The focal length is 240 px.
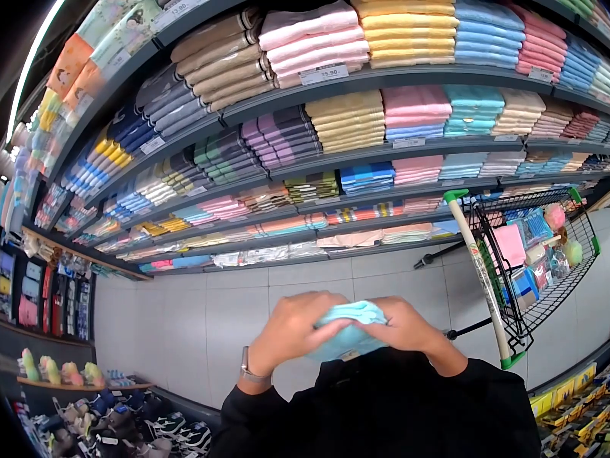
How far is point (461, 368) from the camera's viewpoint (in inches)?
10.33

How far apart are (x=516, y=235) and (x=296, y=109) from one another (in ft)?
3.185

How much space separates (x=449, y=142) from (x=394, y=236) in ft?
2.394

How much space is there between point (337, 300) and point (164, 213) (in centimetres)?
107.9

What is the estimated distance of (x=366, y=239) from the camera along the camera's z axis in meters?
1.318

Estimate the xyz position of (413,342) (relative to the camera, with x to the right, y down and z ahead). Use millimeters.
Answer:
(143, 153, 265)

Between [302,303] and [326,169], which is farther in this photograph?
[326,169]

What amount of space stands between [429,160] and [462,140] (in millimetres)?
160

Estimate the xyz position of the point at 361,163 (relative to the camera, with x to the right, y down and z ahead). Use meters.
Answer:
(0.198, -0.235, 0.800)

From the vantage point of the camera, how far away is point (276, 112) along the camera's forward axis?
22.24 inches

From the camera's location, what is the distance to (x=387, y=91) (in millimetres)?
540

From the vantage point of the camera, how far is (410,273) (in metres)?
1.402

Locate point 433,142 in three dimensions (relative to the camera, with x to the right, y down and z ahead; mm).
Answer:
(399, -280, 627)

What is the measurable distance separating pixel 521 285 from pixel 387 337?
0.891 metres

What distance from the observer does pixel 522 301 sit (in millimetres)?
630

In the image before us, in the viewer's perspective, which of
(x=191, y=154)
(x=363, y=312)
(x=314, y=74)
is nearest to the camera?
(x=363, y=312)

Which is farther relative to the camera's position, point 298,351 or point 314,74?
point 314,74

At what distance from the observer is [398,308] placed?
28.0cm

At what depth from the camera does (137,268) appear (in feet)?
7.476

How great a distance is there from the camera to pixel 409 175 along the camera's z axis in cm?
81.7

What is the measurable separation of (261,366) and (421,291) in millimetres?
1385

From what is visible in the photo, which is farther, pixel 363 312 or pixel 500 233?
pixel 500 233

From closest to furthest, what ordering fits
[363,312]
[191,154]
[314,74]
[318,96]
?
[363,312], [314,74], [318,96], [191,154]
